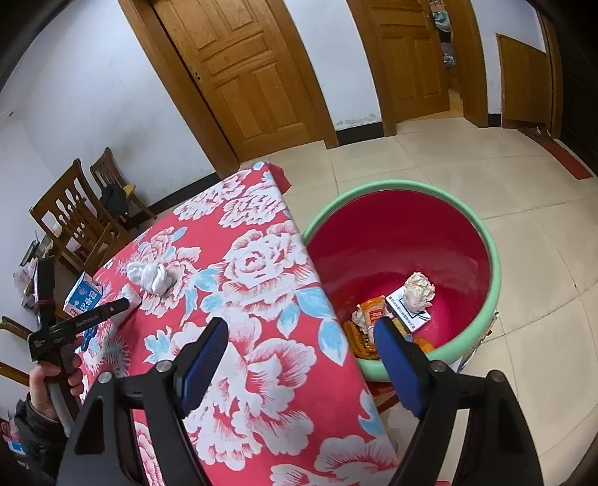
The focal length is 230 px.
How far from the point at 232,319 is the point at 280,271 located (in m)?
0.07

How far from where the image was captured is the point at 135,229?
2001 millimetres

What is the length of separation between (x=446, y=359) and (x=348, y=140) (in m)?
1.66

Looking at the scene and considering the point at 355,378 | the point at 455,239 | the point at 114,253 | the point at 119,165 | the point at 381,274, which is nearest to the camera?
the point at 355,378

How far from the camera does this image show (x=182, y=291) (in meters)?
0.26

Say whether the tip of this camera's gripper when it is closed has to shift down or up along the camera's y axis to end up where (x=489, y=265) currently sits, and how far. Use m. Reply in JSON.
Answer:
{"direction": "up", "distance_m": 0.031}

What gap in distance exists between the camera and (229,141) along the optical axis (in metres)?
1.75

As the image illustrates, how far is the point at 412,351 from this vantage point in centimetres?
8.1

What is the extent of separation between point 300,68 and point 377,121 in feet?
2.14

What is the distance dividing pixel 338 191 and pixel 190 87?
1.43 m

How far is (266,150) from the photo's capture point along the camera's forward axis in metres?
1.81

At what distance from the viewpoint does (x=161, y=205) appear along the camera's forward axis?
191.9 centimetres

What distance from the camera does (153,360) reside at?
20.9cm

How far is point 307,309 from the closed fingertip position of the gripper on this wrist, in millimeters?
60

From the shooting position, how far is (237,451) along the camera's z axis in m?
0.13

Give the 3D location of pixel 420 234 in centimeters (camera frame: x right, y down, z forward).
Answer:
(18.0, -3.8, 30.8)

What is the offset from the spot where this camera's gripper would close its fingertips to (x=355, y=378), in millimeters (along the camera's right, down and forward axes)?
(37, 45, 11)

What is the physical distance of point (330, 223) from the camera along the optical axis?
31.3 centimetres

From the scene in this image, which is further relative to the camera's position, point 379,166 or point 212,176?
point 212,176

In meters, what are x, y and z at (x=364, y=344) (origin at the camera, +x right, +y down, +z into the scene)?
(0.112, 0.146, 0.367)

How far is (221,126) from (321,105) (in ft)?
2.92

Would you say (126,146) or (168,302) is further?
(126,146)

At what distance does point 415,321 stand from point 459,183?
38.30 inches

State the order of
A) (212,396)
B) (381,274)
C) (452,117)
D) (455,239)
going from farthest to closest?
1. (452,117)
2. (381,274)
3. (455,239)
4. (212,396)

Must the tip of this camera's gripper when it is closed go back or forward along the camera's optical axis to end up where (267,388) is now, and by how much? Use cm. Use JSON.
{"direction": "forward", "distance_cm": 2.7}

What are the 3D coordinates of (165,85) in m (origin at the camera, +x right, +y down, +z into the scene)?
(-0.951, -1.241, 1.056)

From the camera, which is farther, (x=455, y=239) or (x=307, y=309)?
(x=455, y=239)
